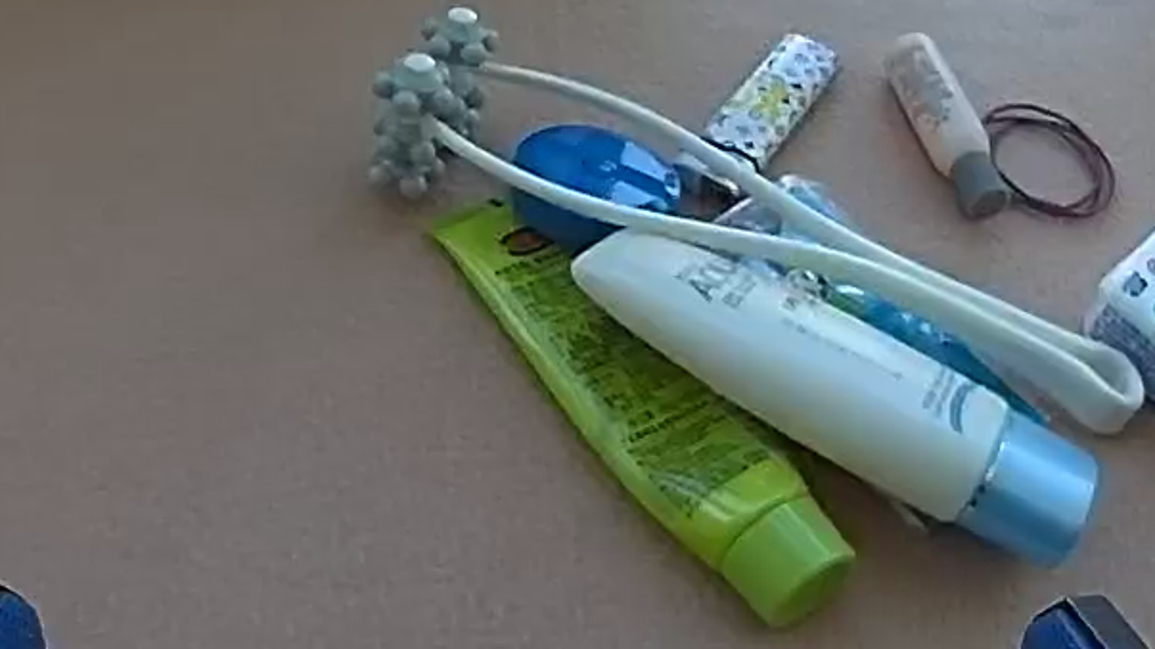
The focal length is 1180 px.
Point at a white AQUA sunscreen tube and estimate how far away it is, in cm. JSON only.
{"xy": [755, 334], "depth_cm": 28.5}
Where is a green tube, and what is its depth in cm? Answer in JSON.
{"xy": [702, 464], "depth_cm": 28.1}
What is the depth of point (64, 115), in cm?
37.4
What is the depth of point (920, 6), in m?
0.435
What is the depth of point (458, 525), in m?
0.288
